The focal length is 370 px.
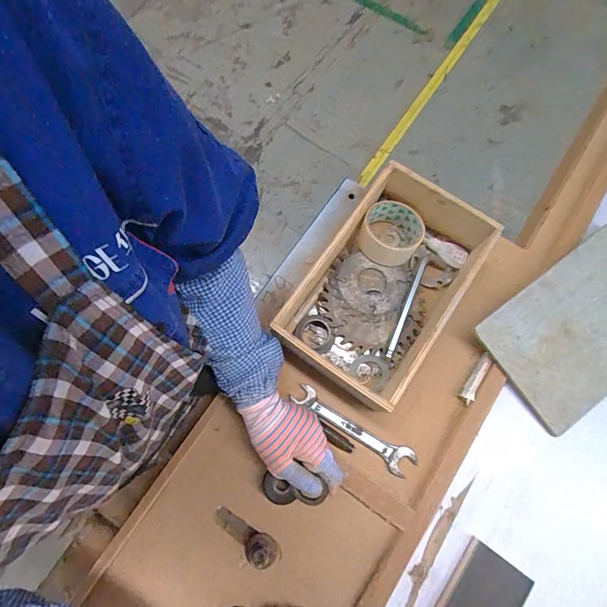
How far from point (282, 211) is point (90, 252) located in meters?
1.300

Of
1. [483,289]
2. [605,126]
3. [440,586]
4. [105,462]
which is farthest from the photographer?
[605,126]

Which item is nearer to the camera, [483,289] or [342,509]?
[342,509]

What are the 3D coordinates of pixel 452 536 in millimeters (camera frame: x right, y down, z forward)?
(181, 283, 453)

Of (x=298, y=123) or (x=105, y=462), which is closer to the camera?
(x=105, y=462)

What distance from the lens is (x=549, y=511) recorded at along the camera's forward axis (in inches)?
18.19

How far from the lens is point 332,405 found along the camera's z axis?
0.494 metres

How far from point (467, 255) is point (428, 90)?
54.53 inches

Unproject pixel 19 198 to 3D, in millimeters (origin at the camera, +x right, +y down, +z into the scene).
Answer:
(-133, -49, 174)

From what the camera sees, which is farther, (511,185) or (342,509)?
(511,185)

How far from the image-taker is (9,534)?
0.224m

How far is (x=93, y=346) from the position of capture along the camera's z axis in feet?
0.735

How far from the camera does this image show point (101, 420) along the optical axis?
23.6cm

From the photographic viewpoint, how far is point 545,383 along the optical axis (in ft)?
1.574

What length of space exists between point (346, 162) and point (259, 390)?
4.110 feet

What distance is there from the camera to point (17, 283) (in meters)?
0.183

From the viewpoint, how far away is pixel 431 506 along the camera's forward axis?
0.458 metres

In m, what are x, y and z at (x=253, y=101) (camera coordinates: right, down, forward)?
(-0.207, -0.837, 1.547)

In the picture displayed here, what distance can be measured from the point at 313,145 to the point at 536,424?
4.362ft

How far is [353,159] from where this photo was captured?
1451 millimetres

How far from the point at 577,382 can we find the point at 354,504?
32.6 cm

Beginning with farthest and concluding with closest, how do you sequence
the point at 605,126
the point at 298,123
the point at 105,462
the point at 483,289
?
1. the point at 298,123
2. the point at 605,126
3. the point at 483,289
4. the point at 105,462

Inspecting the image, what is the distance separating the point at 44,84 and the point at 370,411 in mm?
455
